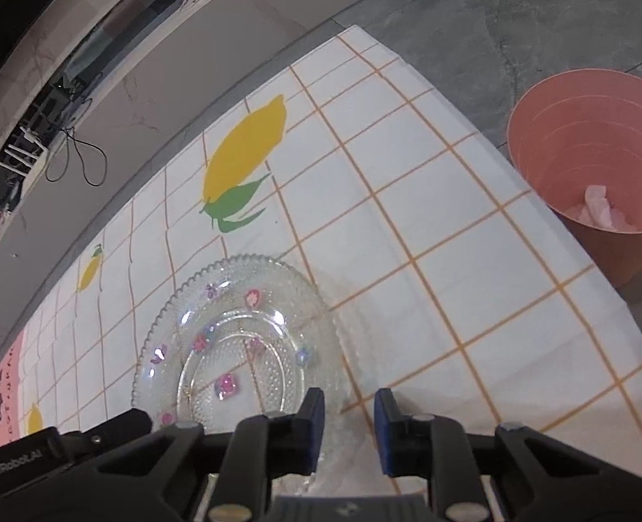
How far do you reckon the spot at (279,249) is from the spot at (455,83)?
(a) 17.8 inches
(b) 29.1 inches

(b) 29.1 inches

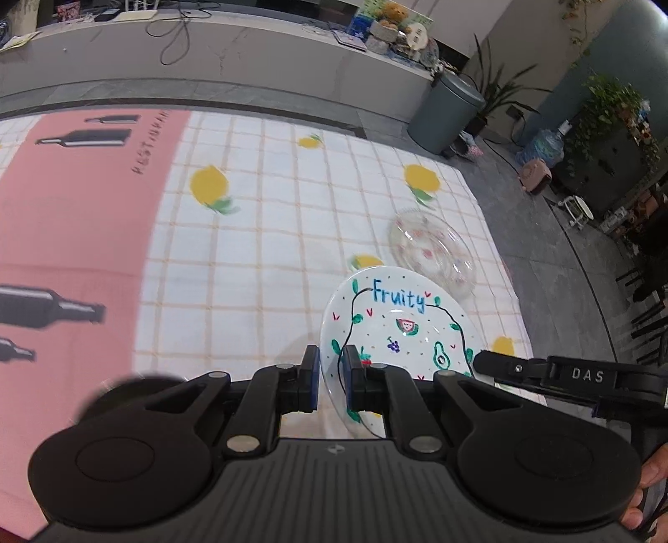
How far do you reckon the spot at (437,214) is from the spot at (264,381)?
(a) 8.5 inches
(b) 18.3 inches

(b) 18.3 inches

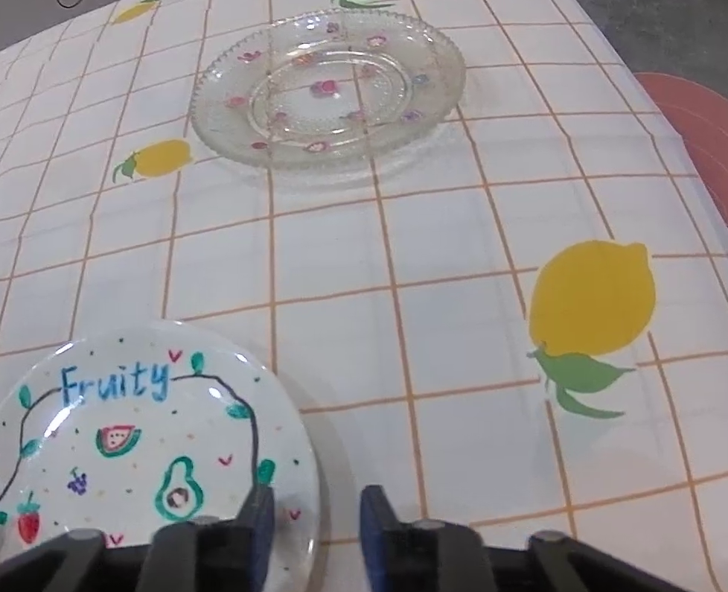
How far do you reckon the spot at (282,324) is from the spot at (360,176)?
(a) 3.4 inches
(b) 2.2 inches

(a) 3.4 inches

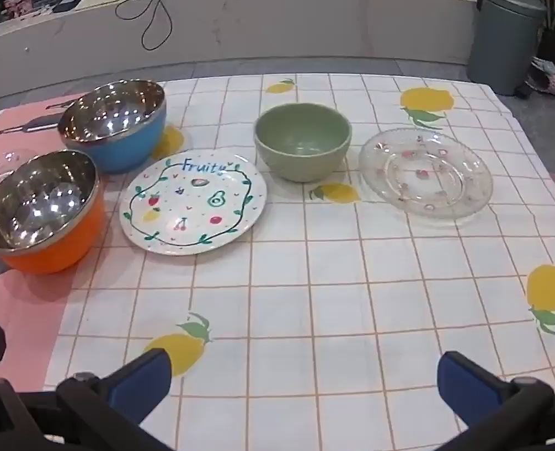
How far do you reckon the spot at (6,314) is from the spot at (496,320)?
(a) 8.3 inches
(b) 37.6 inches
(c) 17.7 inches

(c) 17.7 inches

